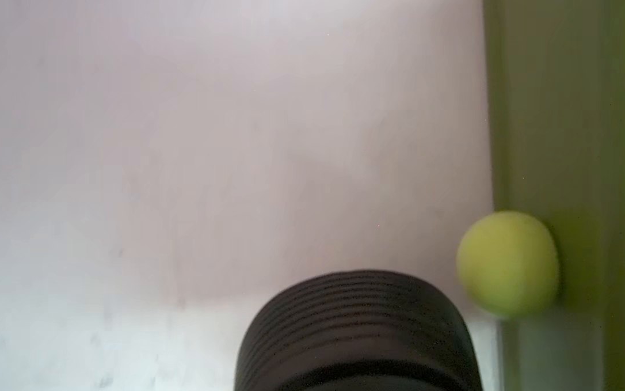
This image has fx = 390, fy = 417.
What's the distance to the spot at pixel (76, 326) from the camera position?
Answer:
15.4cm.
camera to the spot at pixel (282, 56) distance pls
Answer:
12.9cm.
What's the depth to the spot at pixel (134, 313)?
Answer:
14.8cm.
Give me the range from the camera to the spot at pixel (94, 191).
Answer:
14.7cm.
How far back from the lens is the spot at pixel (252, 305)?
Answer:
13.9cm.
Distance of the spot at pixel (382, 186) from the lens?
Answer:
12.6cm.
